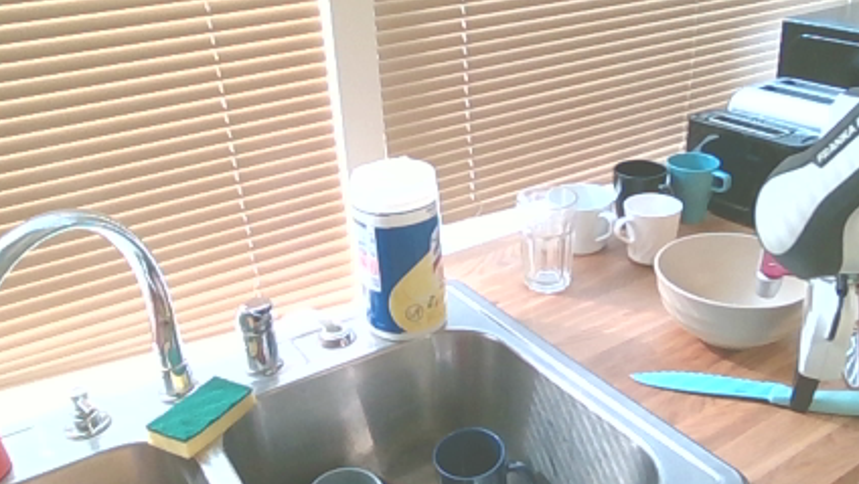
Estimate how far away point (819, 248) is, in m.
0.61
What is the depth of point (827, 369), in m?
0.73
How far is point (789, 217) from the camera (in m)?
0.63
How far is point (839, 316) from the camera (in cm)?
70.2
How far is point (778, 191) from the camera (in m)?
0.64
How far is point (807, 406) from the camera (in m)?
0.85
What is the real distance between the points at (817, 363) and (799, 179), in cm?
20.8
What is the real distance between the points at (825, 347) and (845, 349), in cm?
1.6
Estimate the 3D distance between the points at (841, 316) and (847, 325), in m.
0.008
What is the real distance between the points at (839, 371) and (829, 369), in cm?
0.8
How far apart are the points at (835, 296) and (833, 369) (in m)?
0.07
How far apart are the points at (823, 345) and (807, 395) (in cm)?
14.1
